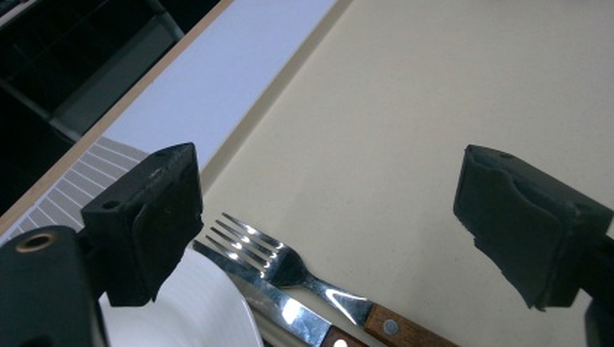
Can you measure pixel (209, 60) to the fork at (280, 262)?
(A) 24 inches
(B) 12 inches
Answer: B
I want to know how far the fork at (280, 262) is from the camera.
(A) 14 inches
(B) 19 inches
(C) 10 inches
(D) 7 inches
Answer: D
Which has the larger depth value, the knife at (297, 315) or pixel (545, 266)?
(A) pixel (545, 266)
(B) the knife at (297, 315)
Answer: B
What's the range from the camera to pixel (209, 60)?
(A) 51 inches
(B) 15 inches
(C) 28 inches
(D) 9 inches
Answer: B
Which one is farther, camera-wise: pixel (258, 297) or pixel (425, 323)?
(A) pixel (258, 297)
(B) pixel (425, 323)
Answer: A
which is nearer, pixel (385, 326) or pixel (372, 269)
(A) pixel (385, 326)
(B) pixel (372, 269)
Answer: A
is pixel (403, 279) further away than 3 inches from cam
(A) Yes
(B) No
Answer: A
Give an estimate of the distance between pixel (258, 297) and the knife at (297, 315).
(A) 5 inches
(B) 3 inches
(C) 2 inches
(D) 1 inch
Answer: D
